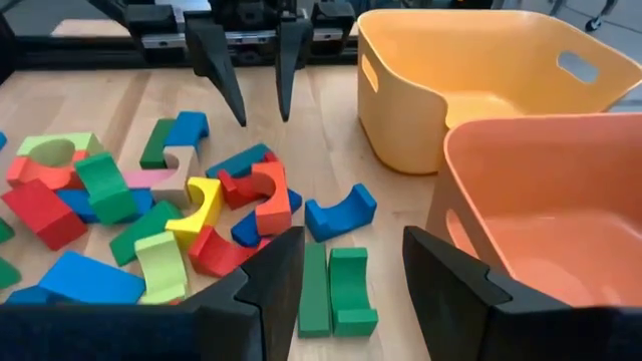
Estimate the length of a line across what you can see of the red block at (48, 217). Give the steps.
True span ≈ 6.7 cm
Edges: (17, 185), (71, 240)
Apparent span = √((71 - 17)² + (240 - 185)²) = 77 px
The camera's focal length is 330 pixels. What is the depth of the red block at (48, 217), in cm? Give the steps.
Depth = focal length × true span / apparent span = 330 × 6.7 / 77 = 28.7 cm
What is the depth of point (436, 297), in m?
0.080
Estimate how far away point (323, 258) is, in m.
0.272
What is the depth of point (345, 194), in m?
0.343
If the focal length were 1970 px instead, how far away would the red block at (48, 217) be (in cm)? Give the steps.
Depth = focal length × true span / apparent span = 1970 × 6.7 / 77 = 171.4 cm
